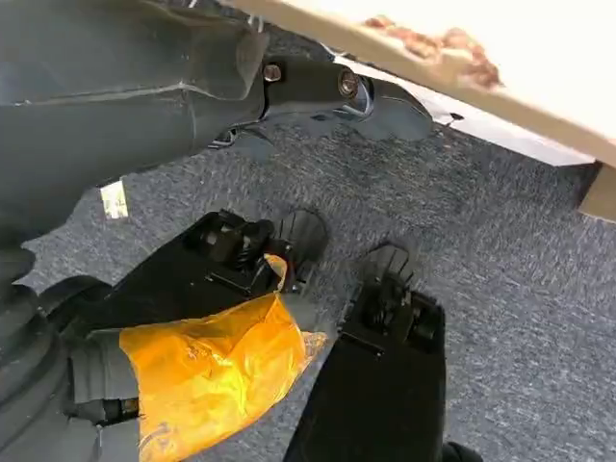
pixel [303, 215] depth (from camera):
74.0 centimetres.
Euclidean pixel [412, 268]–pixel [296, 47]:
43.0 centimetres.
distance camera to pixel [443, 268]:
69.3 centimetres.
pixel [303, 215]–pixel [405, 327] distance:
43.0 centimetres.
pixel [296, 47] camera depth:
71.2 centimetres.
